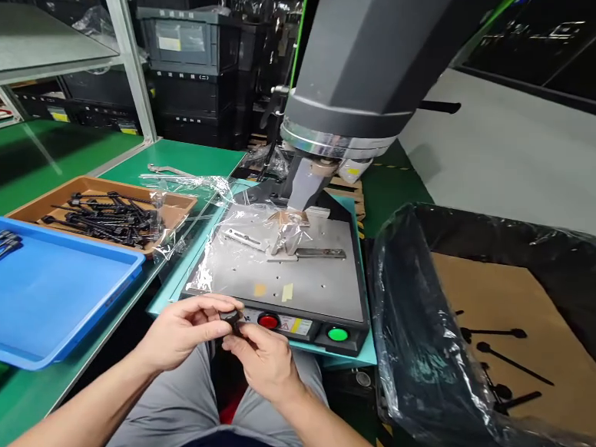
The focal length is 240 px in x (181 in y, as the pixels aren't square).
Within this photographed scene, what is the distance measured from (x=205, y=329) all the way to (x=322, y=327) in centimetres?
32.4

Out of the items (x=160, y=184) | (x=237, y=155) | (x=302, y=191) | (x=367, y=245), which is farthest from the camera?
(x=237, y=155)

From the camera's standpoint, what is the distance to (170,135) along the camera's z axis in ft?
4.441

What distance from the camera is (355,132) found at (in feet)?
0.860

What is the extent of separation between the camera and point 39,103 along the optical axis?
1.177 m

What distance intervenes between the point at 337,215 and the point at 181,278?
518 millimetres

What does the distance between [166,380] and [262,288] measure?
0.931ft

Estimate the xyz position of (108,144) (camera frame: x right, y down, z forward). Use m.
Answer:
(-1.100, -0.611, 1.183)

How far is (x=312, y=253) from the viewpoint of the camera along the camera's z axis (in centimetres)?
61.8

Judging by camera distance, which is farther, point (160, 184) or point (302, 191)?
point (160, 184)

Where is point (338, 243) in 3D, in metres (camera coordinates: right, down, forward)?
(0.101, 0.071, 0.685)

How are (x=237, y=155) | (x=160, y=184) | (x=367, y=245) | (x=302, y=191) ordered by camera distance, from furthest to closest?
(x=237, y=155)
(x=367, y=245)
(x=160, y=184)
(x=302, y=191)

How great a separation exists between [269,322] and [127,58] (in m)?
1.073

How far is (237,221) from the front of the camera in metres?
0.631

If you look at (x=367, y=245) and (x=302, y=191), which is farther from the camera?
(x=367, y=245)

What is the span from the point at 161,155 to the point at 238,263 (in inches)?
33.85

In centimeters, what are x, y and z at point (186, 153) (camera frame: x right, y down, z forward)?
(-52.4, -44.4, 103.6)

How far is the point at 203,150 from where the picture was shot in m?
1.073

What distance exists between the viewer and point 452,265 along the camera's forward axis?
87.5 centimetres

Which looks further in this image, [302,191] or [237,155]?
[237,155]

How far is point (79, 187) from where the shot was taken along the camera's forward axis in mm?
576

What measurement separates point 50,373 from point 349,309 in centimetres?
53.1

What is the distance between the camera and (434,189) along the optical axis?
2.589 m
